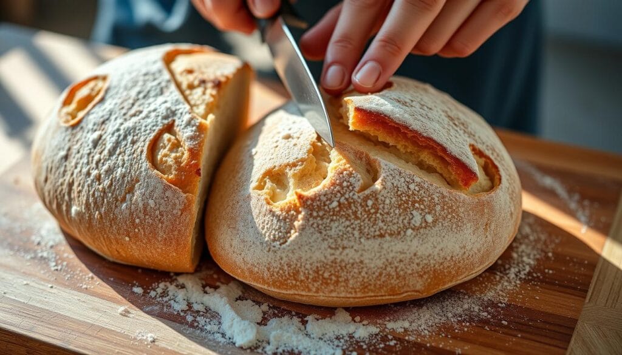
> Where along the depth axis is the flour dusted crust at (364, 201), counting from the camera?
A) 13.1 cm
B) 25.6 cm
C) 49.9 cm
C)
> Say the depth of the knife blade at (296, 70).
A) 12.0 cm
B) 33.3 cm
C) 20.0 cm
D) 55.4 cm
D)
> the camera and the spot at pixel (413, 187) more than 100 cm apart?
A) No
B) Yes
A)
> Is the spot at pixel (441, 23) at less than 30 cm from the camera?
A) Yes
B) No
B)
